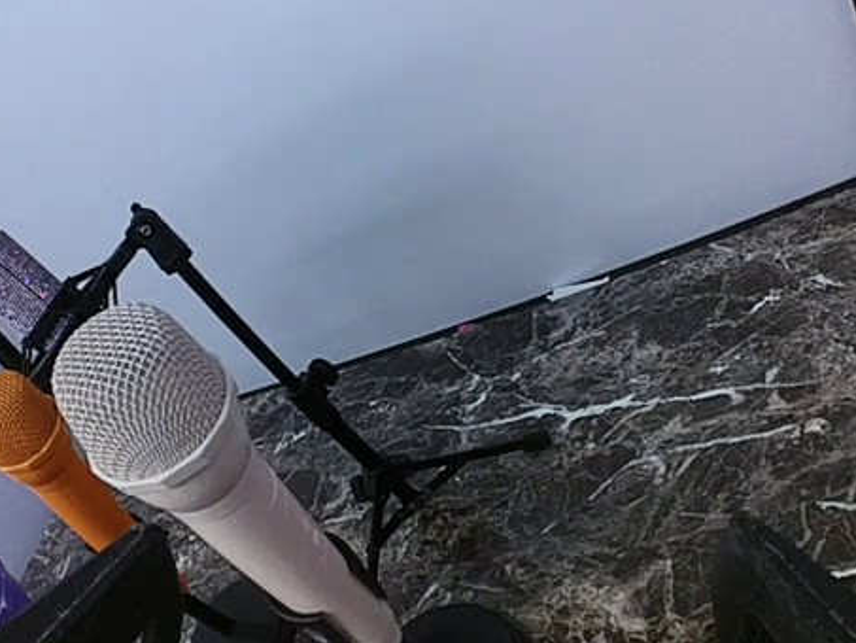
The axial distance from the jaws to the tripod @ (82, 295) is 0.221 meters.
I need to move sideways to line up with the orange microphone @ (16, 422), and the move is 0.206 meters to the left.
The approach depth from the fingertips to the orange microphone @ (16, 422) is about 0.129 meters.
